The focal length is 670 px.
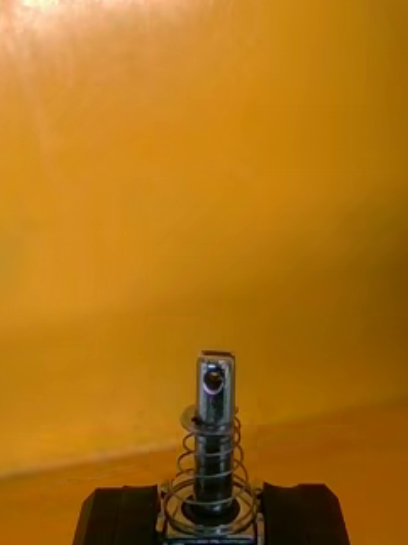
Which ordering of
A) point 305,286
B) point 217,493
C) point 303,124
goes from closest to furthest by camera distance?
point 217,493, point 303,124, point 305,286

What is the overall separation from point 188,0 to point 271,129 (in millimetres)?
44

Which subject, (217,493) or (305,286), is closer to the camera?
(217,493)

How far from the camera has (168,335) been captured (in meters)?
0.219

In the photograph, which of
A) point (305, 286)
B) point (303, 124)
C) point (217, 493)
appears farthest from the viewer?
point (305, 286)

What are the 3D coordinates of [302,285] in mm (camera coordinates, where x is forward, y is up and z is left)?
(211, -4, -31)

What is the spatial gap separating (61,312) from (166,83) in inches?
3.17

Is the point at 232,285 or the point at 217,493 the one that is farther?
the point at 232,285

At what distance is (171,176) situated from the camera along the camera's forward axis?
0.198 meters

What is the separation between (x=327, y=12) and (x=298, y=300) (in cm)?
8.8

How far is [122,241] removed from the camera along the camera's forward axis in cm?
20.7

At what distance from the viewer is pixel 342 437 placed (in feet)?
0.727

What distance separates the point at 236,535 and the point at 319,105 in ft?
0.424

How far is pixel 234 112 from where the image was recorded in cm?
19.1

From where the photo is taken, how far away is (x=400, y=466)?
0.206 m

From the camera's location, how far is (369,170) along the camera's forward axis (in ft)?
0.645

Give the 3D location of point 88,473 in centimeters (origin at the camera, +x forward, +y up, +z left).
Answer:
(23.6, -6.7, 3.9)

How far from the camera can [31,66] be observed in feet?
0.611

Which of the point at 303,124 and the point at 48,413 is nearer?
the point at 303,124

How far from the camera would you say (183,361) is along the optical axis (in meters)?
0.223

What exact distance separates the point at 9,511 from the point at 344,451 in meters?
0.111

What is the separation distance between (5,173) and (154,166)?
4.5 centimetres

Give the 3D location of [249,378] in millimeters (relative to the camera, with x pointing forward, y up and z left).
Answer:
(224, -34, -15)
